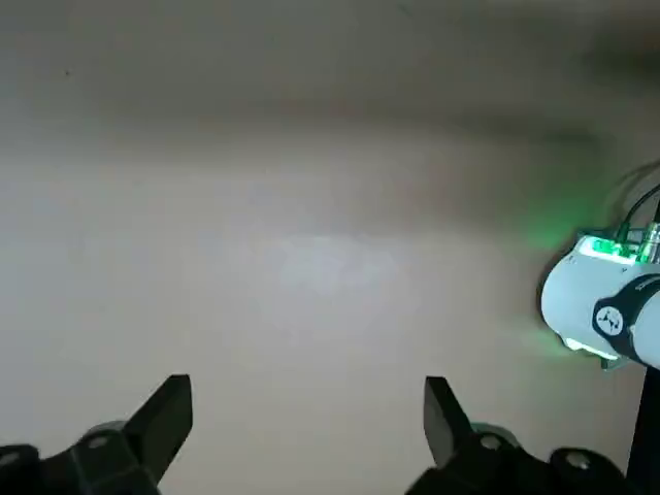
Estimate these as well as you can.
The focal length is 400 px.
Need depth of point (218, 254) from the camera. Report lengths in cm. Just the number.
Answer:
50.1
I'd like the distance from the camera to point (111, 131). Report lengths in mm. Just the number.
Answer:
445
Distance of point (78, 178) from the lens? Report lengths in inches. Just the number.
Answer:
17.6
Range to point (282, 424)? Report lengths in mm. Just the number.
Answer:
570
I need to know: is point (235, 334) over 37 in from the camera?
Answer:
Nope
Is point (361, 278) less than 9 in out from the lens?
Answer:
Nope
